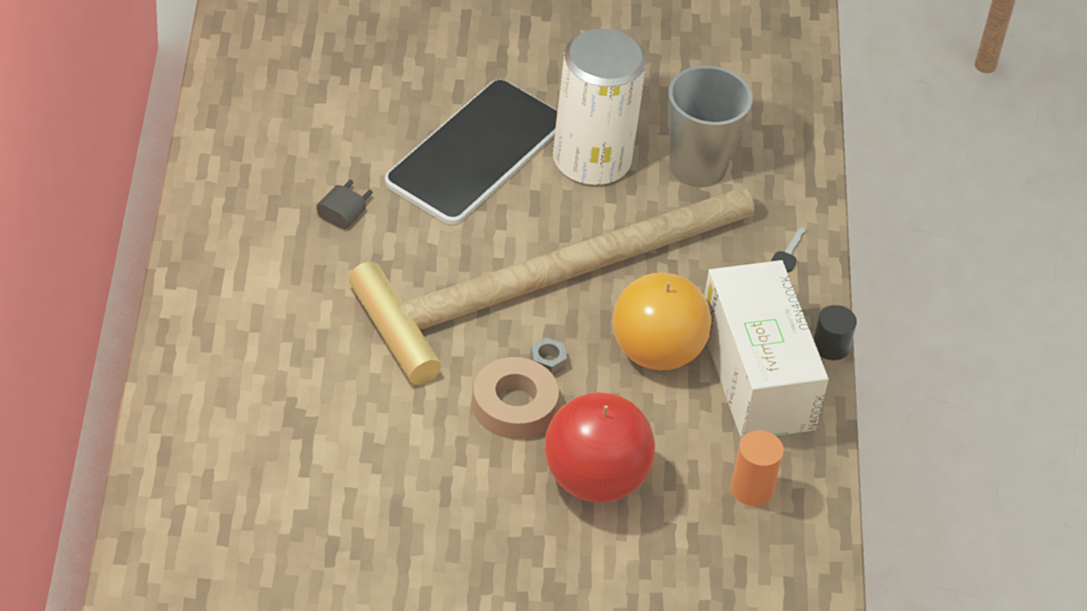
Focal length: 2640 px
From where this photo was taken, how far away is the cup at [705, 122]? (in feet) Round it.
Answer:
Around 7 ft.
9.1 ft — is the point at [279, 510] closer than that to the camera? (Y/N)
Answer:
Y
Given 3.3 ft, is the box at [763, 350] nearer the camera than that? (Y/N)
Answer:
N
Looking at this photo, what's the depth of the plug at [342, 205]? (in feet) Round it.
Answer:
Depth: 7 ft.
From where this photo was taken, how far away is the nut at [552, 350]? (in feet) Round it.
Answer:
I'd say 7 ft.
